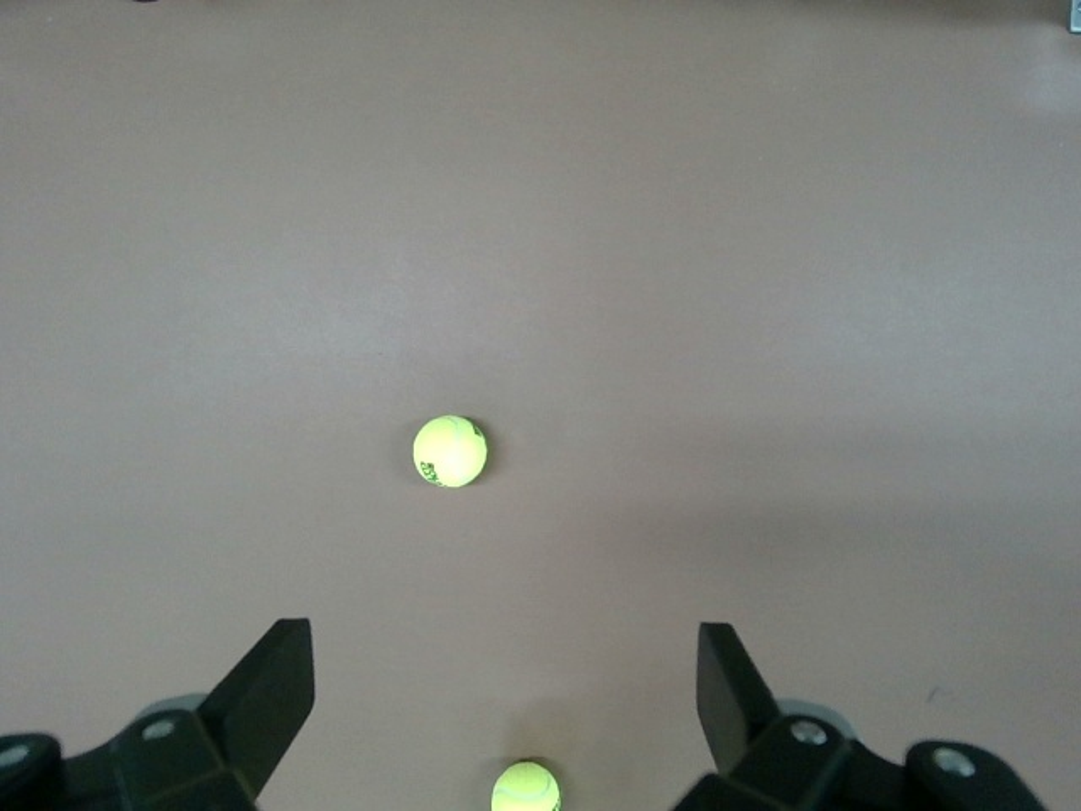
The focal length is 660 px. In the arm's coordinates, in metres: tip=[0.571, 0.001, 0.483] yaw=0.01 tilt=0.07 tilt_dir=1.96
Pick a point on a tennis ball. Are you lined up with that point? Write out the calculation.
Tennis ball: at (448, 448)
Spot straight below the gripper: (549, 463)
Error right in the picture ≈ -0.090 m
Error up in the picture ≈ 0.022 m
Picture right, in the arm's axes = (cos(yaw), sin(yaw)) = (cos(0.01), sin(0.01)) = (1.000, 0.010)
Picture up, in the arm's axes = (-sin(yaw), cos(yaw)) = (-0.010, 1.000)
Move = error right × picture right + error up × picture up = -0.090 × (1.000, 0.010) + 0.022 × (-0.010, 1.000) = (-0.090, 0.021) m
Goal = tip + move = (0.571, 0.001) + (-0.090, 0.021) = (0.481, 0.022) m
Length of the move = √((-0.090)² + 0.021²) = 0.092 m
Lined up (within 0.02 m)? 0.092 ≥ 0.02, so no
